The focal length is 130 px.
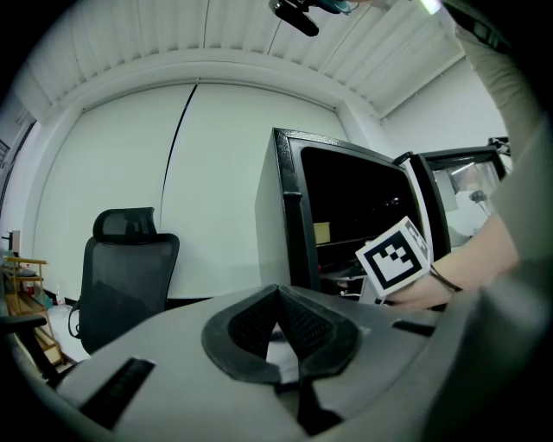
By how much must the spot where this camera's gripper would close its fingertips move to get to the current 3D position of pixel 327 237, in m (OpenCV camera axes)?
(0.110, -0.015, 0.185)

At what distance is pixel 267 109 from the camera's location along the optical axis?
1.016 meters

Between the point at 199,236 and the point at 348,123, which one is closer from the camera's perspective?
the point at 199,236

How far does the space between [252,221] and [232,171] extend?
357 millimetres

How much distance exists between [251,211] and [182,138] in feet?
2.434

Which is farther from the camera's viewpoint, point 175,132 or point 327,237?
point 175,132

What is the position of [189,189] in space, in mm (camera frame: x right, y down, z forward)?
(-521, -193, 686)

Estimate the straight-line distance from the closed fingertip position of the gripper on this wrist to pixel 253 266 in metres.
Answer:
0.653

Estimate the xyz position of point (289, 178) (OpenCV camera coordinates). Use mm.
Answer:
(15, -54, 157)

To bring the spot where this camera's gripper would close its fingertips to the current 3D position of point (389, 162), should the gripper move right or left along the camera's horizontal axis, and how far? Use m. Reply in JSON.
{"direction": "right", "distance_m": 0.248}

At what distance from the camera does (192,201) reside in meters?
0.680

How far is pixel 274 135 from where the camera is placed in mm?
169

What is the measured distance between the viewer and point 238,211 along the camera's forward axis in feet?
2.485

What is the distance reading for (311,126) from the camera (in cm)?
115.1

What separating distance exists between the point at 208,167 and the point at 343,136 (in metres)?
1.521

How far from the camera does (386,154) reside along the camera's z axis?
1286 mm

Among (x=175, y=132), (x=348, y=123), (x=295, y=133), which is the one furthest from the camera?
(x=348, y=123)

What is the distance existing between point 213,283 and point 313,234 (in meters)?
0.691

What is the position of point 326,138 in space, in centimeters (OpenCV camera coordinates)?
(8.3, -14.1, 19.2)

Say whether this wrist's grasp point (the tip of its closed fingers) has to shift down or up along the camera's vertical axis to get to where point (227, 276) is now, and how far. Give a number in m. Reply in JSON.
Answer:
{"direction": "down", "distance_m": 0.249}

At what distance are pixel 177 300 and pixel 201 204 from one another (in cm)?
56.9

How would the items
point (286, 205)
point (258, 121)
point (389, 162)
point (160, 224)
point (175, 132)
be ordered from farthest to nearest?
point (258, 121) → point (175, 132) → point (160, 224) → point (389, 162) → point (286, 205)

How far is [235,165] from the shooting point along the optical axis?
0.807 metres

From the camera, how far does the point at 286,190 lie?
152 mm

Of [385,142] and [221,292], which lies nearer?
[221,292]

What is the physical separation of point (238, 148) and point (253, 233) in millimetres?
616

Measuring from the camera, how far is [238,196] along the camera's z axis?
775mm
